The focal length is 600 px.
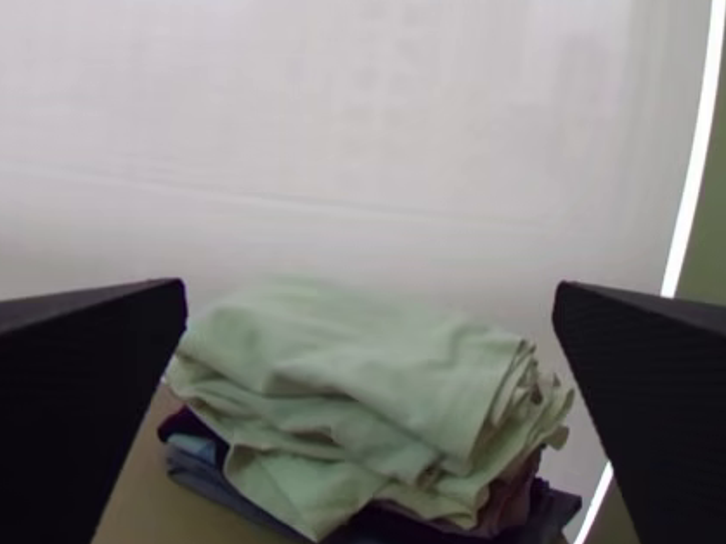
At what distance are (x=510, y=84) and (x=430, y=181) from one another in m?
0.15

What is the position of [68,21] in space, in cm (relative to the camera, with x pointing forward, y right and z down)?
(55.5, -32.9, -26.0)

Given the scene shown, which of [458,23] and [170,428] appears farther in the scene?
[458,23]

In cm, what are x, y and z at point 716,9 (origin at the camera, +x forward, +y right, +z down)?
(65.2, 49.0, -33.5)

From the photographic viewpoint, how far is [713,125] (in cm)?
67.8

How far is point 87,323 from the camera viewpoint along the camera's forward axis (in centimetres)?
7.7

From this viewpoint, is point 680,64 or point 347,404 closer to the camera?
point 347,404

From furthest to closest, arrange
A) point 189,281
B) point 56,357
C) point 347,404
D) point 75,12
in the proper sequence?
point 189,281 > point 75,12 > point 347,404 > point 56,357

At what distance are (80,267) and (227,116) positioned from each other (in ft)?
0.82

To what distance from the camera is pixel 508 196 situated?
0.69m

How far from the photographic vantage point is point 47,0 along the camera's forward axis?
0.54 m

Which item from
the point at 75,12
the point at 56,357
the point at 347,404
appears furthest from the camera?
the point at 75,12

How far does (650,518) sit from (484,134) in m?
0.62

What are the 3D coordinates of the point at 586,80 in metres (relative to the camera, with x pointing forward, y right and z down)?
(0.656, 0.272, -0.223)

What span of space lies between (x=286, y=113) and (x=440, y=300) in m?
0.29

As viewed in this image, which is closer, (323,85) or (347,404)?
(347,404)

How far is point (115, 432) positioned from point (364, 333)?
43.2cm

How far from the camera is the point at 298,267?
677mm

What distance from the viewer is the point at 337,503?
400 millimetres

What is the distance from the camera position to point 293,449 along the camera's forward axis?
43.9cm

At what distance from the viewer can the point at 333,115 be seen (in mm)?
629

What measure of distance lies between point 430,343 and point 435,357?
0.065ft

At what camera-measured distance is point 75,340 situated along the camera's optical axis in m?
0.07
